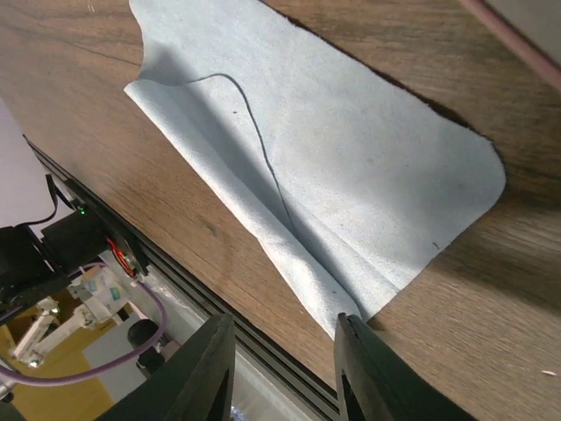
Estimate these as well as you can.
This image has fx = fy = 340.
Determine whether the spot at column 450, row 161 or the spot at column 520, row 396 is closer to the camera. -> spot at column 450, row 161
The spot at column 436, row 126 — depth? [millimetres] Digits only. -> 74
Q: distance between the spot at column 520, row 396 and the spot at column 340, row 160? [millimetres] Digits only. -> 88
